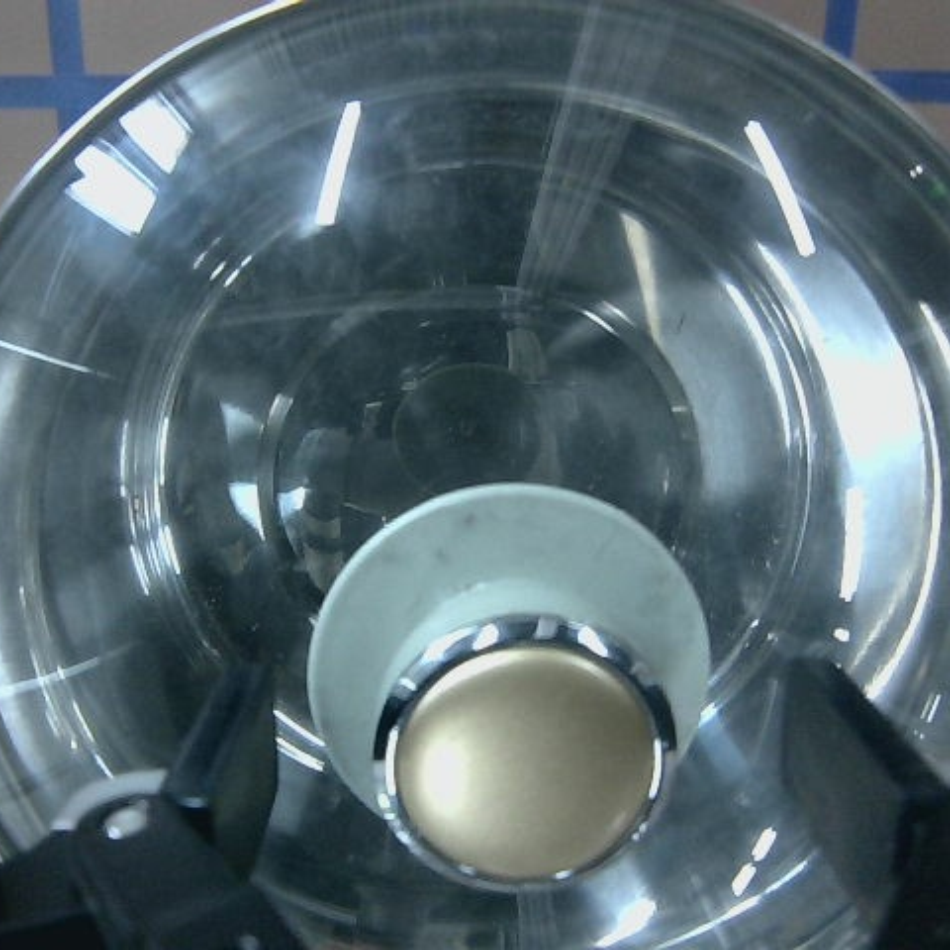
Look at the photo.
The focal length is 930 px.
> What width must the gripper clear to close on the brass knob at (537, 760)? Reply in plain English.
3.9 cm, roughly.
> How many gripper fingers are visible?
Two gripper fingers are visible.
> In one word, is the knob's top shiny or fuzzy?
Shiny
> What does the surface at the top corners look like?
It is a brownish-grey surface crossed by blue lines in a grid.
